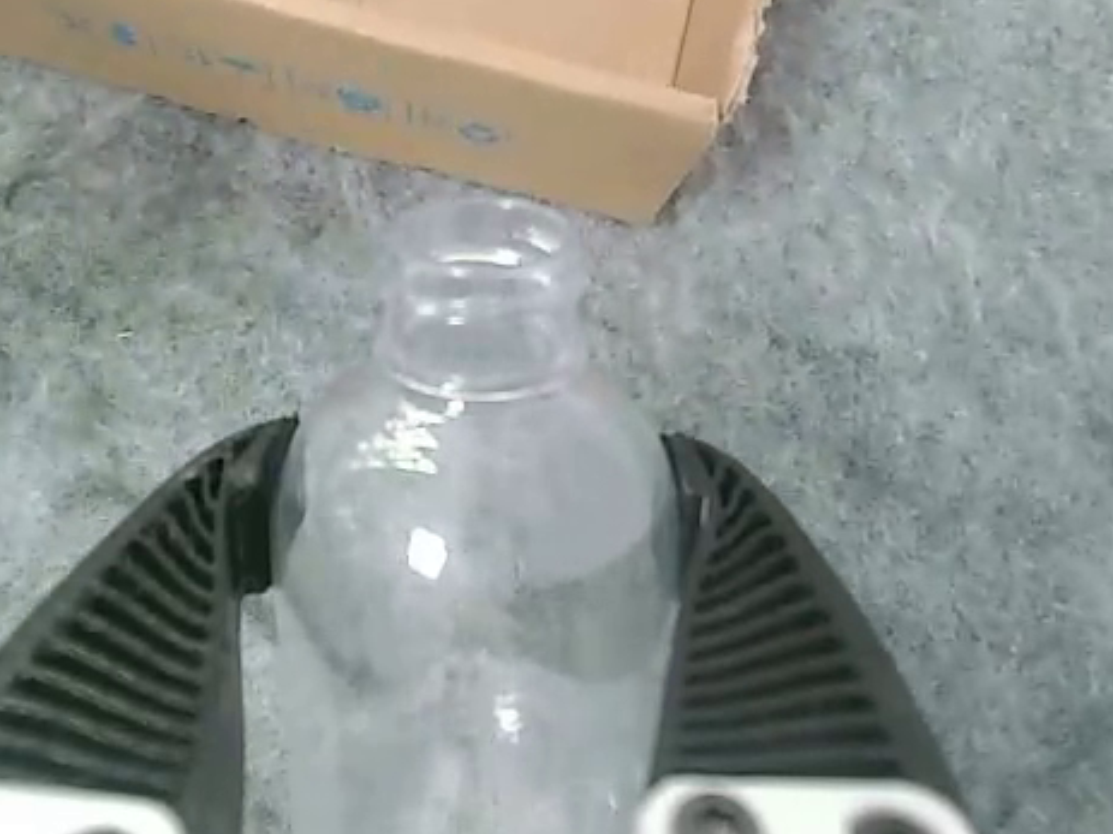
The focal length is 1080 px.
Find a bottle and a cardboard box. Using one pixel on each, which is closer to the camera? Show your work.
Bottle: pixel (479, 525), depth ≈ 11.9 cm
Cardboard box: pixel (532, 20), depth ≈ 23.4 cm
Compare the depths: 11.9 < 23.4
Closer to the camera: bottle
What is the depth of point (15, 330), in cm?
21.2
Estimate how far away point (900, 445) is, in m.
0.211
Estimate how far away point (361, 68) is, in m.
0.185
